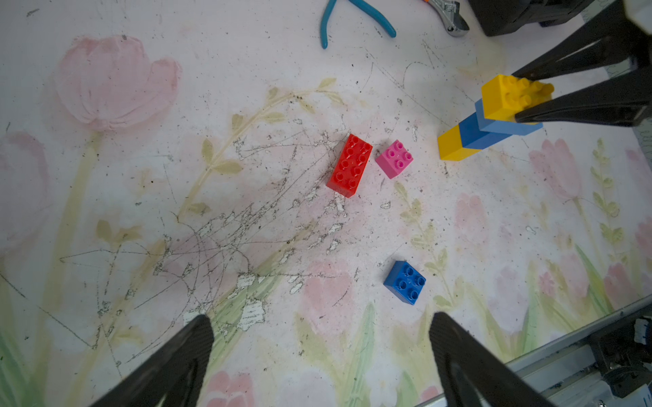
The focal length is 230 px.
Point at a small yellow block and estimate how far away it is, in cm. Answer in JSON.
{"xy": [451, 150], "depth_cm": 30.1}
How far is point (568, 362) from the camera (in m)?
0.30
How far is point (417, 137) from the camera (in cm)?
31.9
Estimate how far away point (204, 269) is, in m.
0.22
